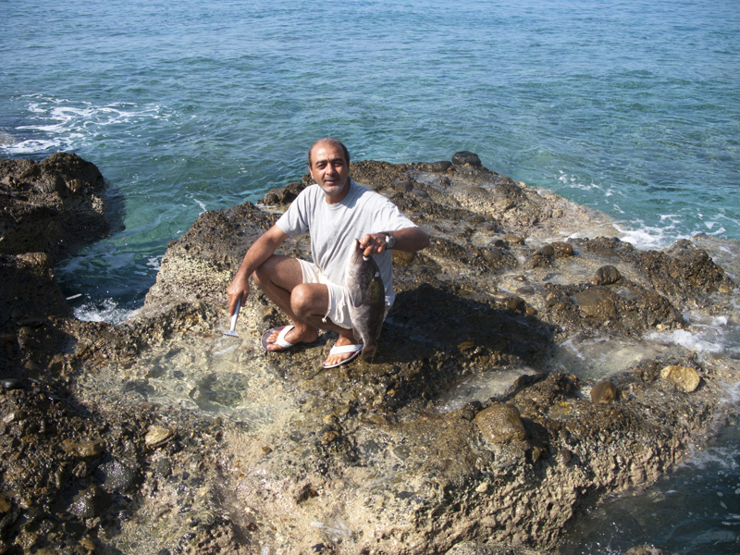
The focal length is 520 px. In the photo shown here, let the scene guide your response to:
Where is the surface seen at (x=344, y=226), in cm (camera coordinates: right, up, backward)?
(-19, 39, -394)

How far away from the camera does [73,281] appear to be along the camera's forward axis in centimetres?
705

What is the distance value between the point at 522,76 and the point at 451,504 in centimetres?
1715

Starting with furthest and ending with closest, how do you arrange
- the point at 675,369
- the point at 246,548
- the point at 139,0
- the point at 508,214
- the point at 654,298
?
the point at 139,0, the point at 508,214, the point at 654,298, the point at 675,369, the point at 246,548

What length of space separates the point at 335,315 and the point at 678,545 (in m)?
2.74

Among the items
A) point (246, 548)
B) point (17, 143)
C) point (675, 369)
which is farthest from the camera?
point (17, 143)

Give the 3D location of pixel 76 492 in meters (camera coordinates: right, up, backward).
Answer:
(-1.89, -1.38, -3.37)

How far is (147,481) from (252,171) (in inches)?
328

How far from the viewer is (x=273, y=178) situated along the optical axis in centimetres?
1065

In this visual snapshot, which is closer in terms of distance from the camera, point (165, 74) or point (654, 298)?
point (654, 298)

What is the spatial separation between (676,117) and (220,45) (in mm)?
17332

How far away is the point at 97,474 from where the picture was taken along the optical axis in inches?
137

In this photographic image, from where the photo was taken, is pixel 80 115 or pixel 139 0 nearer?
pixel 80 115

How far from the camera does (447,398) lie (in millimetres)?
4230

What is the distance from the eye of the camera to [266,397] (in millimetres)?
4109

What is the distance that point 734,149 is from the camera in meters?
11.9

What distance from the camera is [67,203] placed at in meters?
8.53

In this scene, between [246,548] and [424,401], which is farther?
[424,401]

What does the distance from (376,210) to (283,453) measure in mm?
1832

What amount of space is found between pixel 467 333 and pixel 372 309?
1427 mm

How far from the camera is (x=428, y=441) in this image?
3.55m

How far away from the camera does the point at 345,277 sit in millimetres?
3805

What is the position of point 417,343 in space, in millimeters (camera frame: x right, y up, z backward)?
(412, -572, -4527)
